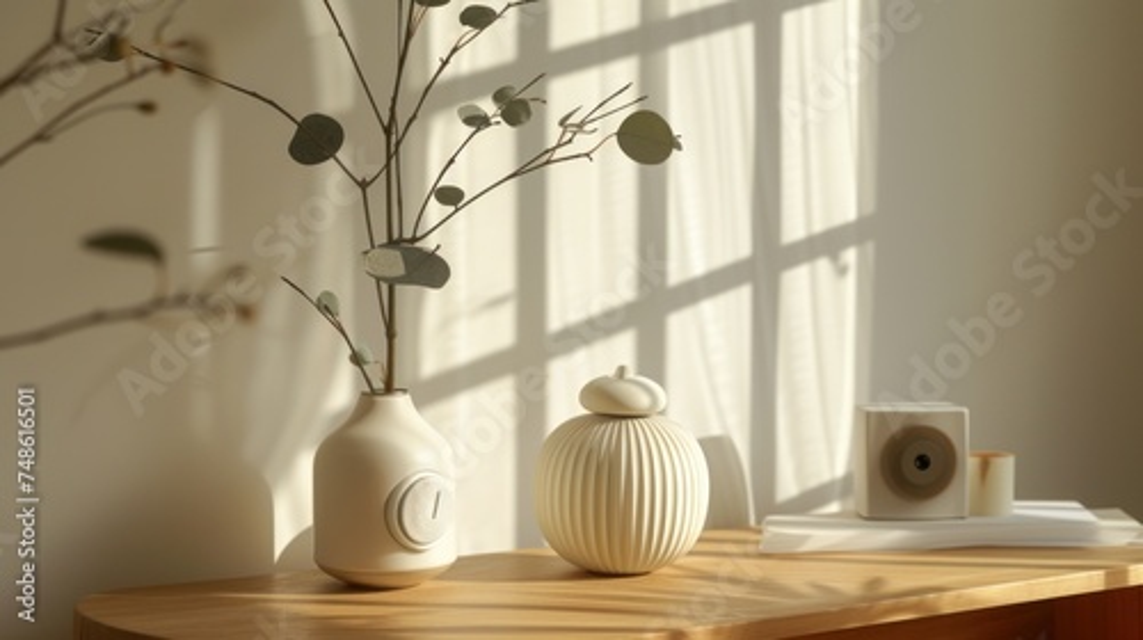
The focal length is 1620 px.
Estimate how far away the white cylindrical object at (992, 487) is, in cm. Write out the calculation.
Endpoints: (992, 450), (992, 516)
Real span ≈ 10.6 cm
Span in the image = 516 − 450 = 66 px
Depth = focal length × real span / span in the image = 1620 × 10.6 / 66 = 260.2 cm
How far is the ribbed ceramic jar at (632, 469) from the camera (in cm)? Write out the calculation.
Endpoints: (621, 365), (621, 574)
Real span ≈ 29.6 cm
Span in the image = 574 − 365 = 209 px
Depth = focal length × real span / span in the image = 1620 × 29.6 / 209 = 229.4 cm
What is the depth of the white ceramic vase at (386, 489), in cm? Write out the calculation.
Endpoints: (384, 393), (384, 588)
Real span ≈ 25.9 cm
Span in the image = 588 − 393 = 195 px
Depth = focal length × real span / span in the image = 1620 × 25.9 / 195 = 215.2 cm
